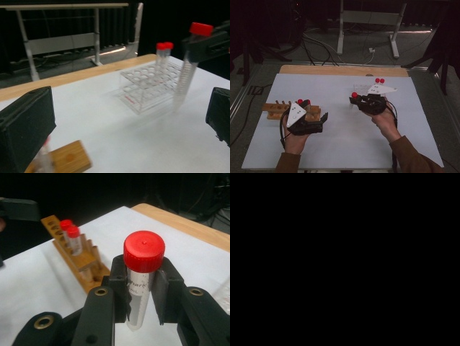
Q: distance between the spot at pixel x=219, y=203 and the red-capped tube located at x=141, y=277? [m] Use a full sentence.
A: In the real scene, the spot at pixel x=219, y=203 and the red-capped tube located at x=141, y=277 are separated by 1.910 meters, point to point.
Q: Could you estimate how far the red-capped tube located at x=141, y=277 is from the camera? [m] Use a full sentence.
A: Measured from the camera, the red-capped tube located at x=141, y=277 is 0.072 meters away.
Q: whats closer to the camera the spot at pixel x=52, y=300 or the spot at pixel x=182, y=293
Use a full sentence.
A: Between the spot at pixel x=182, y=293 and the spot at pixel x=52, y=300, the nearer to the camera turns out to be the spot at pixel x=182, y=293.
Q: I need to know if the spot at pixel x=212, y=203 is closer than 0.76 meters to the camera. True or false?
A: False
Q: How far away from the viewer does the spot at pixel x=219, y=203 sit? [m] Use a full sentence.
A: In camera coordinates, the spot at pixel x=219, y=203 has a depth of 1.540 meters.
Q: The spot at pixel x=128, y=223 — depth? [m] Use a full sentence.
A: The spot at pixel x=128, y=223 appears at a camera distance of 0.497 meters.
Q: What depth does the camera see the spot at pixel x=228, y=236 at? [m] Use a full sentence.
A: The camera's distance to the spot at pixel x=228, y=236 comes out to 0.409 meters.
